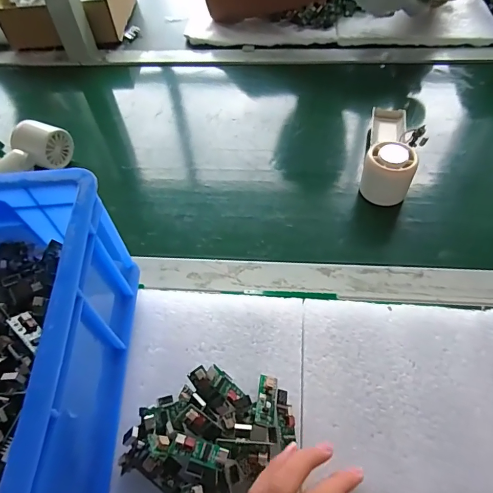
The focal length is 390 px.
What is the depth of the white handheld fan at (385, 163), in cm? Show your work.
Edges: (400, 109), (383, 206)
True size ≈ 12.2 cm
Size in pixels = √((400 - 383)² + (206 - 109)²) = 98 px
Depth = focal length · true size / size in pixels = 390 · 12.2 / 98 = 48.6 cm
